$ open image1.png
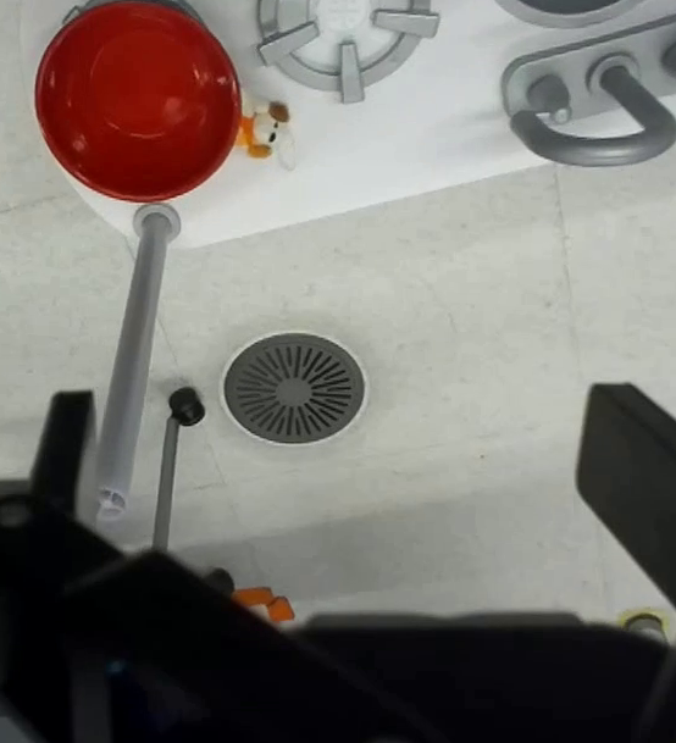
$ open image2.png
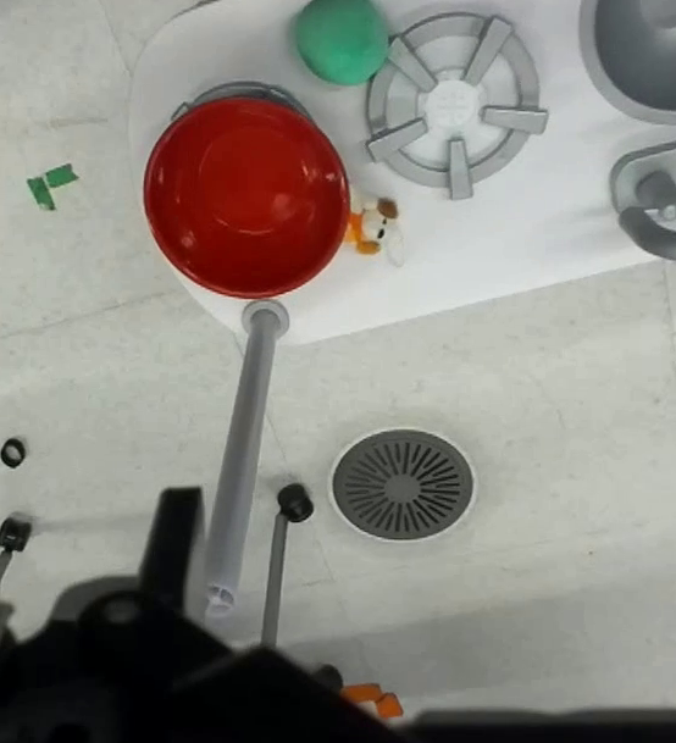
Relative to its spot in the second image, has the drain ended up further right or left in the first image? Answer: left
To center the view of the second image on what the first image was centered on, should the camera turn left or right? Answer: right
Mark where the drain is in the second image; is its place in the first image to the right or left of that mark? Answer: left
